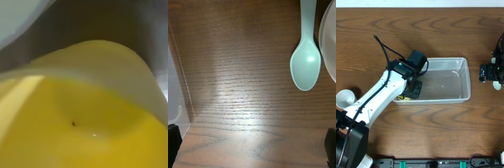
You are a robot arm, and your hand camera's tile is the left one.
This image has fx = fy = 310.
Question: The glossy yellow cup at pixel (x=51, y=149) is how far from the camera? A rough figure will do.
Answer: Approximately 150 mm

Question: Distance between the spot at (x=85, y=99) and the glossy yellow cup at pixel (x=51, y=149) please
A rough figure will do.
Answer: Approximately 30 mm

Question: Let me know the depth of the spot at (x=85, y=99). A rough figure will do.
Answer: Approximately 159 mm

